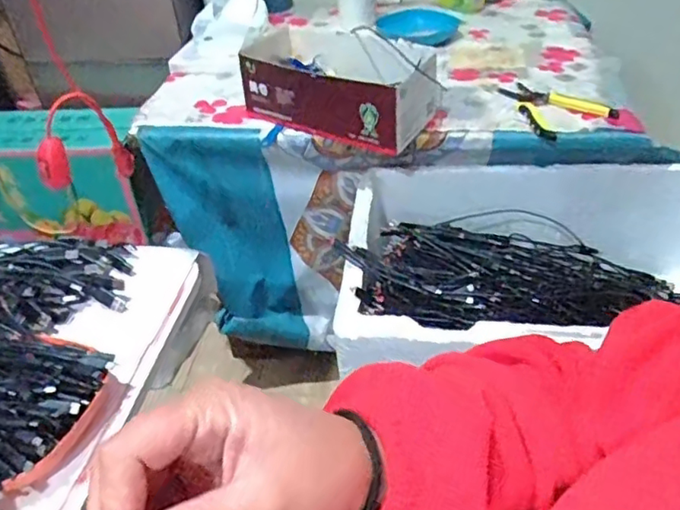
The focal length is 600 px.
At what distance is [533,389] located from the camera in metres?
0.351

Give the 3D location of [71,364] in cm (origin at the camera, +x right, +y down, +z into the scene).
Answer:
(-21.7, 8.9, 48.5)

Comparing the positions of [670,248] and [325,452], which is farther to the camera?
[670,248]

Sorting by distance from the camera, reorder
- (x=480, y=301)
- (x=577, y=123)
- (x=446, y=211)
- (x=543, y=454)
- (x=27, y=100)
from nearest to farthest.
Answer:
(x=543, y=454) < (x=480, y=301) < (x=577, y=123) < (x=446, y=211) < (x=27, y=100)

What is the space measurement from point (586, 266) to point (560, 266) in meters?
0.037

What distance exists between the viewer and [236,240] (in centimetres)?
95.3

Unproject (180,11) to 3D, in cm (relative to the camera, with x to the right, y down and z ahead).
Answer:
(-27.1, -41.5, 102.4)

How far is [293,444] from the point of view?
245 mm

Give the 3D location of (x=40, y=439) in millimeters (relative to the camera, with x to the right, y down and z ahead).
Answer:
(-212, 130, 425)

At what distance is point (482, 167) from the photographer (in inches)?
33.61

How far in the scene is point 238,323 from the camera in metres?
1.025

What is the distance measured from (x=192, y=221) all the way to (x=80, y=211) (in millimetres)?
261

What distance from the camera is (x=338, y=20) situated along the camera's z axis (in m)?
1.123

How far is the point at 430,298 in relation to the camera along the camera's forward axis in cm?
69.9

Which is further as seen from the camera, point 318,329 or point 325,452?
point 318,329

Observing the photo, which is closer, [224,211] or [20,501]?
[20,501]

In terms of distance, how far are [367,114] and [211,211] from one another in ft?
0.998

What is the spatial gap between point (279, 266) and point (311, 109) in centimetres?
29.7

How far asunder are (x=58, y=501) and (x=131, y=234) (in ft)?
2.172

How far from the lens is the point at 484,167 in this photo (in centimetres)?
85.5

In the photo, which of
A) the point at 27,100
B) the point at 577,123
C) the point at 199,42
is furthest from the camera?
the point at 27,100

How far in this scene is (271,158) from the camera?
2.815 ft

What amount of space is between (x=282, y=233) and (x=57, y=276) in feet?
1.350
